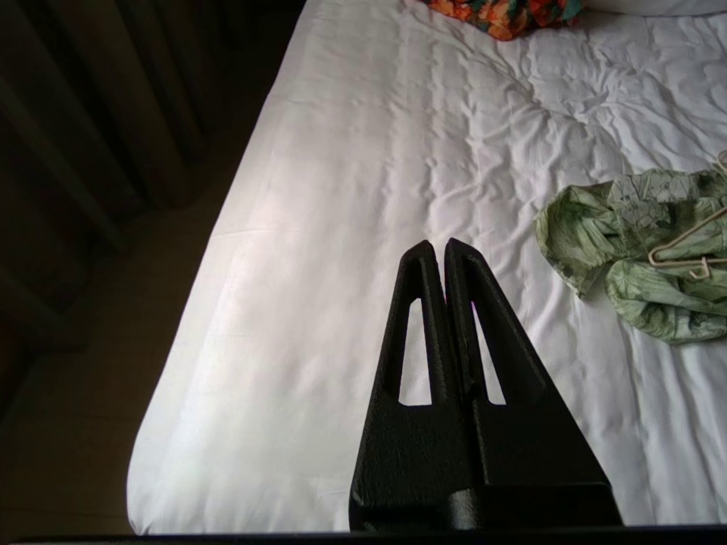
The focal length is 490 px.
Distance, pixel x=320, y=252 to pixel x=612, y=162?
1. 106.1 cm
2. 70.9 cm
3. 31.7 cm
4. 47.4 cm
4. 47.4 cm
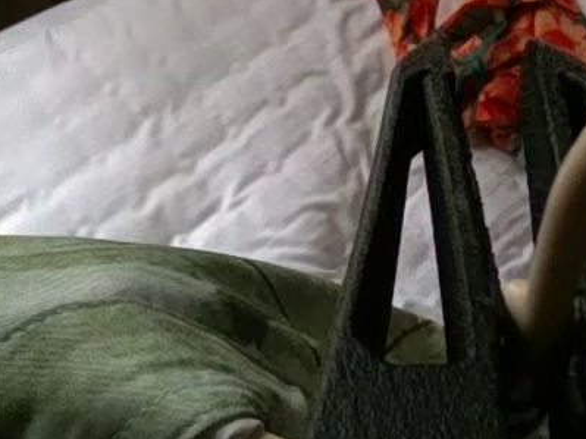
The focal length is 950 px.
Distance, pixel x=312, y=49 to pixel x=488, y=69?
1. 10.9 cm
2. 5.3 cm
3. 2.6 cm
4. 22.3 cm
4. 22.3 cm
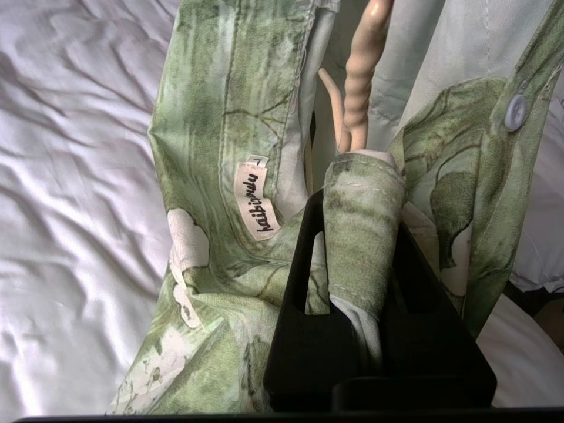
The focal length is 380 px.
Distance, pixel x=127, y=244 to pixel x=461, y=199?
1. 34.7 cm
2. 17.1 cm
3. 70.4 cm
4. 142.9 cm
1. 34.7 cm
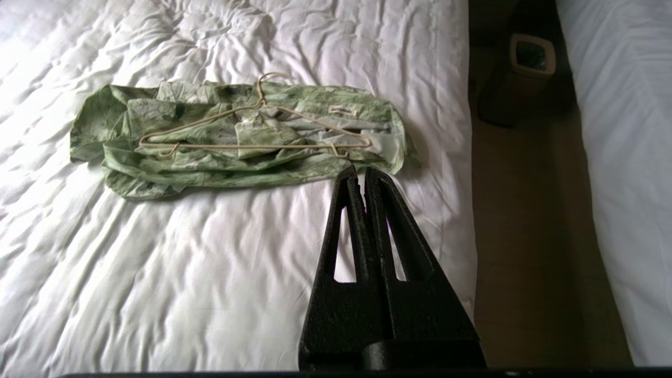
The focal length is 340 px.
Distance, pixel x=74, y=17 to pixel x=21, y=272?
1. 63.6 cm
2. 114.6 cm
1. 63.6 cm
